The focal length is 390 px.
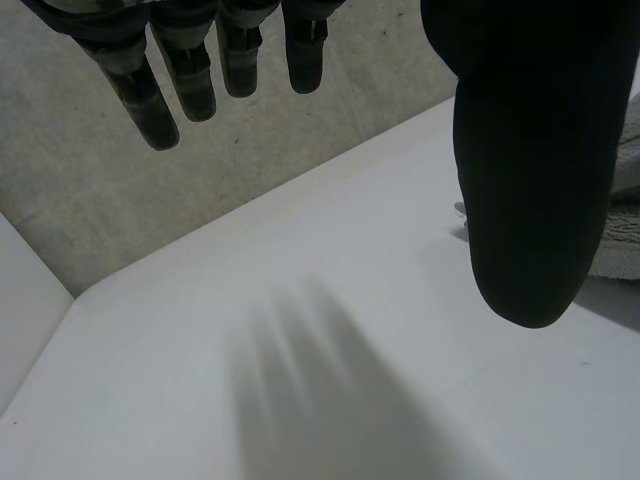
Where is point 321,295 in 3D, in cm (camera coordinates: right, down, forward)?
(0.0, 4.7, 35.7)

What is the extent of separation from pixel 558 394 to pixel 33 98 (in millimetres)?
696

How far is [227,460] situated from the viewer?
0.763ft

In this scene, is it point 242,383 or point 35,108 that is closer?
point 242,383

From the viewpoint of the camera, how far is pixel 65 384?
39.2cm

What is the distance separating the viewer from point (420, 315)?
0.936 feet

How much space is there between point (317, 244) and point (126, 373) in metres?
0.23

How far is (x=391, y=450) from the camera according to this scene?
0.20 metres

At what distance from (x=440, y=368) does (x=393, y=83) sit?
23.13 inches

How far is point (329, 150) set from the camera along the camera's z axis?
27.59 inches

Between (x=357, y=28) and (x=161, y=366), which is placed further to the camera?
(x=357, y=28)

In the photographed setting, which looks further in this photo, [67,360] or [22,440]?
[67,360]

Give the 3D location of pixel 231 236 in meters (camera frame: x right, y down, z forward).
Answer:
(-0.131, -0.010, 0.577)

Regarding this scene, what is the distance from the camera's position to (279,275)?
1.381 feet

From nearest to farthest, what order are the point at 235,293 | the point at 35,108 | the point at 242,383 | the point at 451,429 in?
the point at 451,429, the point at 242,383, the point at 235,293, the point at 35,108

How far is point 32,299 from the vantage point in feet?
1.73

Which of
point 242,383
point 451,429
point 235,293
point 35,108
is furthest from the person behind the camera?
point 35,108

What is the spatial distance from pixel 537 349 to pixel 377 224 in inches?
9.31

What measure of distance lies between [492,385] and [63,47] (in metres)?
0.66

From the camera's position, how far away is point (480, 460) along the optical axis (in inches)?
7.08

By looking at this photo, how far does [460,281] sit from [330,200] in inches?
11.05

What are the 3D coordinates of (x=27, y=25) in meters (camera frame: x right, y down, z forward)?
(-0.395, -0.294, 0.525)

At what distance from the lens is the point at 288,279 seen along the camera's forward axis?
15.97 inches
